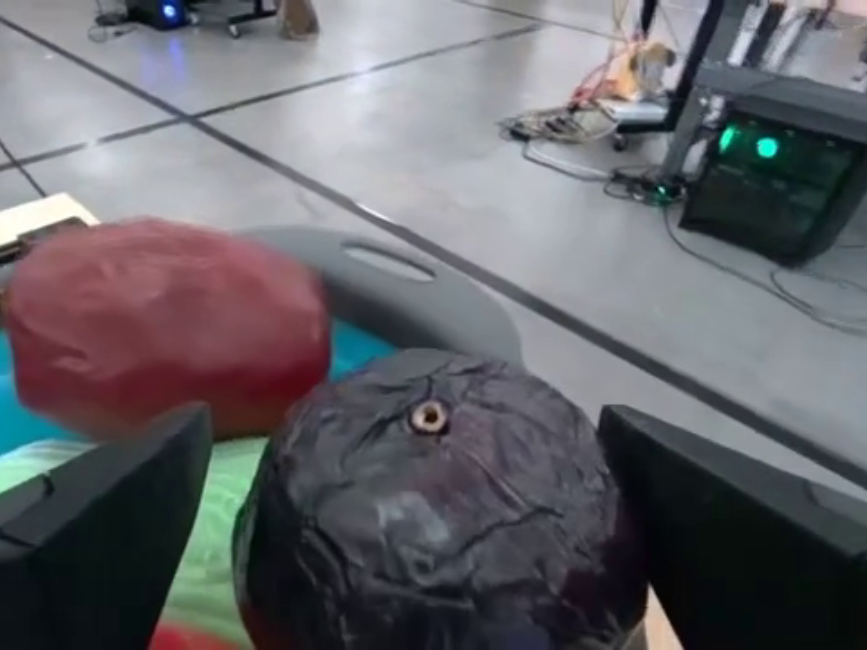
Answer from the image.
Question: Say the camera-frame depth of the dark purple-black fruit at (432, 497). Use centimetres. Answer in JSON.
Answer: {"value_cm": 7.5}

